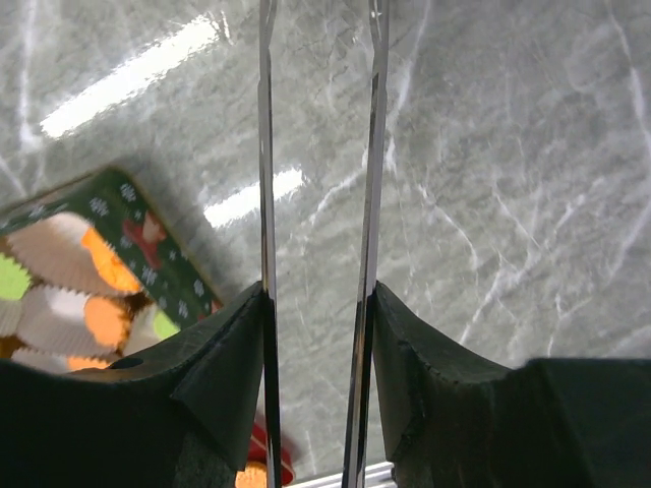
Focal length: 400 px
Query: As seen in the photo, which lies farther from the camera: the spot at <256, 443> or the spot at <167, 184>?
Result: spot at <256, 443>
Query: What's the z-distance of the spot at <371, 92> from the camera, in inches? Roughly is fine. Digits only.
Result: 9
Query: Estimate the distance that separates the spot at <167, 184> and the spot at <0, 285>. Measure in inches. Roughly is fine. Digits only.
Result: 6
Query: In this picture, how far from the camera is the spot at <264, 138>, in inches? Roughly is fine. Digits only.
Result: 9
